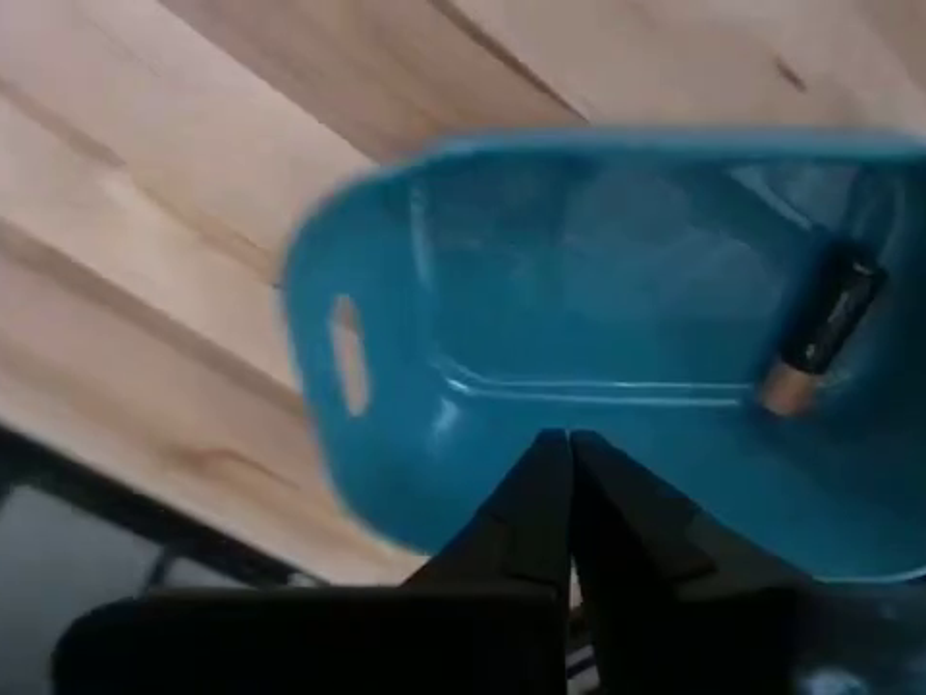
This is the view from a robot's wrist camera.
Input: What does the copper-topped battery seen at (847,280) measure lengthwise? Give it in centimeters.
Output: 5.5 cm
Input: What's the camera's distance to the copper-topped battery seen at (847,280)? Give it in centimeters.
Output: 16.9 cm
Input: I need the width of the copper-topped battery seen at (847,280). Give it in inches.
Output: 0.6 in
